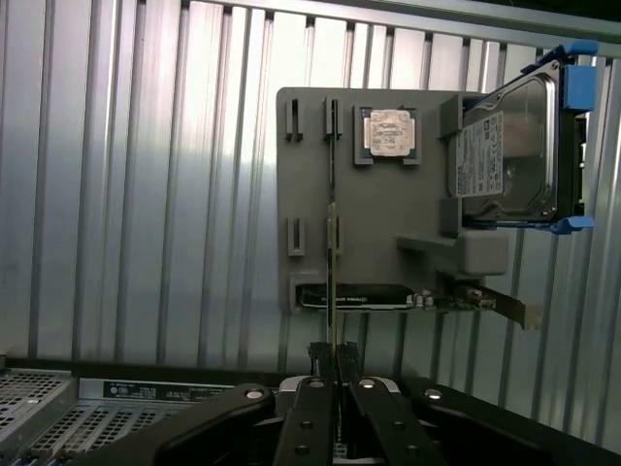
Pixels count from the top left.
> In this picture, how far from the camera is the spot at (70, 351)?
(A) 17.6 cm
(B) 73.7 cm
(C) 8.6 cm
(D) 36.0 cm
D
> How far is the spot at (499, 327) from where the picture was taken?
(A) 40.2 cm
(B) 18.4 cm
A
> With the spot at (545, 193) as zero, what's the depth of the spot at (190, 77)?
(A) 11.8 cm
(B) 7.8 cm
A
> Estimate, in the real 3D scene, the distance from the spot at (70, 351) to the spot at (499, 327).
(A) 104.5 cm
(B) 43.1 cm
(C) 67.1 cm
B
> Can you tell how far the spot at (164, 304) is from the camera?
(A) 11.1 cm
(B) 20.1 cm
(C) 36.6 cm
C
